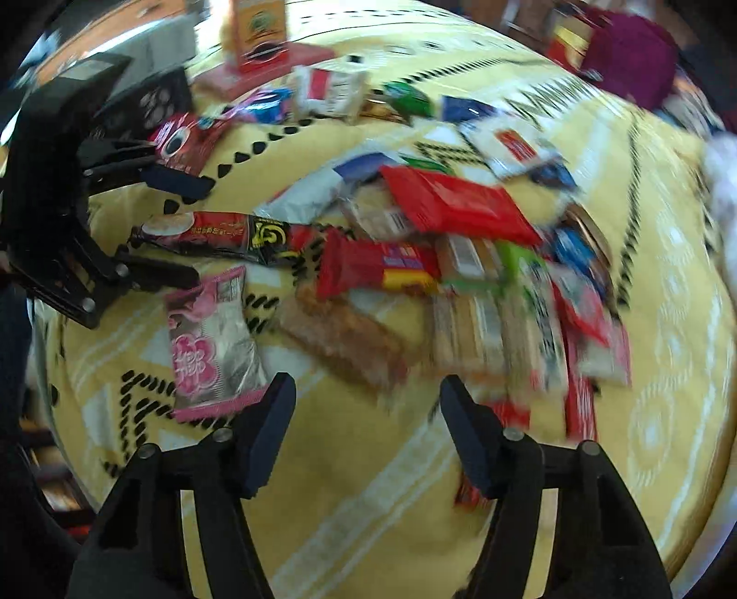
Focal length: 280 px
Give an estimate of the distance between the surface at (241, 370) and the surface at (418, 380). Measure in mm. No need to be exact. Roughly 89 mm
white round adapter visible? No
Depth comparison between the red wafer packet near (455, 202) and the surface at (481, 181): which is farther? The surface at (481, 181)
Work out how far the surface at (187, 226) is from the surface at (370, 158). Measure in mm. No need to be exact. Roughly 135 mm
